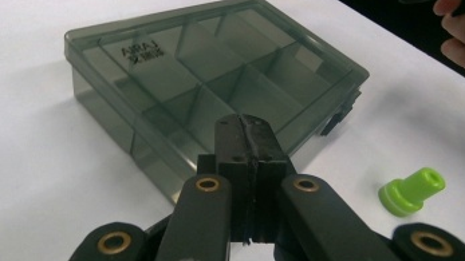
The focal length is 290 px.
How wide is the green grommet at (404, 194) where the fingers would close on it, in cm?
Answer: About 2.4 cm.
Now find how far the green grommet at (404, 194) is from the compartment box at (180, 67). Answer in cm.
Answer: About 18.2 cm.
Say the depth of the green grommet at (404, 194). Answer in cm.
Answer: About 20.9 cm.
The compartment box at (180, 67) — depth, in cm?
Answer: About 18.0 cm.
